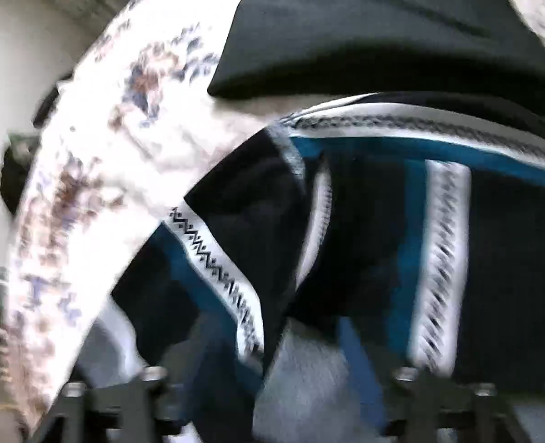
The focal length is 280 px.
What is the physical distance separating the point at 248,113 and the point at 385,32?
141 millimetres

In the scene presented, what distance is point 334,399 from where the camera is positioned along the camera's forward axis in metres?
0.129

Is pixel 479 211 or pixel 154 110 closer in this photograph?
pixel 479 211

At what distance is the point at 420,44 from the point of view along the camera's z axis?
6.39 inches

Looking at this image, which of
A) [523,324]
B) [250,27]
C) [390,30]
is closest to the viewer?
[523,324]

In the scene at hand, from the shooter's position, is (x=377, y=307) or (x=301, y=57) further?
(x=301, y=57)

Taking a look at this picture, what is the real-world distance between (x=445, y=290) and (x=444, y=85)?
145 mm

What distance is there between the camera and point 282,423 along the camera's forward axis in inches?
5.18

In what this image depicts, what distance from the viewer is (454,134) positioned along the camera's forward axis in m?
0.148

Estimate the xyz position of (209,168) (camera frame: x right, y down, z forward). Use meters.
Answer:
(-0.057, -0.048, 0.248)

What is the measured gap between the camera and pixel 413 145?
0.520ft

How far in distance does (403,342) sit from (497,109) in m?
0.166

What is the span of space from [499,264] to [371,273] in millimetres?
78

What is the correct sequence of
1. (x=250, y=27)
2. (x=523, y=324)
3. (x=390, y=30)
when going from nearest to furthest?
1. (x=523, y=324)
2. (x=390, y=30)
3. (x=250, y=27)

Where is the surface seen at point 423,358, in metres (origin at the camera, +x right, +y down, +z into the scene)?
(0.081, 0.072, 0.123)

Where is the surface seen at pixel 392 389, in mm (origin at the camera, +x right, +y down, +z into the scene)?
(35, 49, 68)

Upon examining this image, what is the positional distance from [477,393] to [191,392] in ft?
0.302

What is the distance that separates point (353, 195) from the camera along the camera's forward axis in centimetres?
16.7

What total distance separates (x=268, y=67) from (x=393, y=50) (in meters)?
0.105

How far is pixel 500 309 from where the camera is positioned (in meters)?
0.111

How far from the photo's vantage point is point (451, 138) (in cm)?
14.9

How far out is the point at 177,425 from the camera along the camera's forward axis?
0.196 feet

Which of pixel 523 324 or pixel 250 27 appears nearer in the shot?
pixel 523 324
